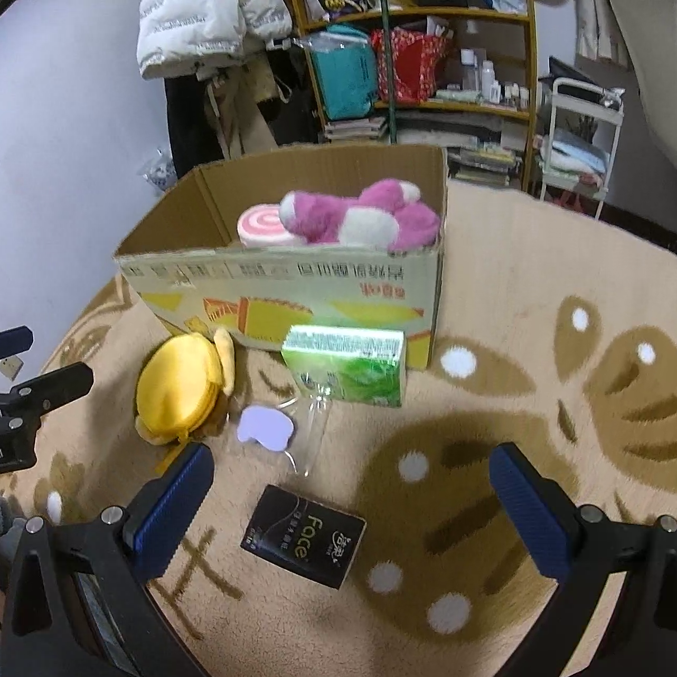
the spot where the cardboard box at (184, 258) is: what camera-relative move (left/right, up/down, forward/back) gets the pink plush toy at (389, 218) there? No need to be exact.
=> Left: 0.13m, down: 0.03m, back: 0.02m.
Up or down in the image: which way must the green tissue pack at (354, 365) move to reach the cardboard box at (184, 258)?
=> Up.
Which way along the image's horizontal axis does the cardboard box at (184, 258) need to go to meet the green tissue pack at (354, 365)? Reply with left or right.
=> Right.
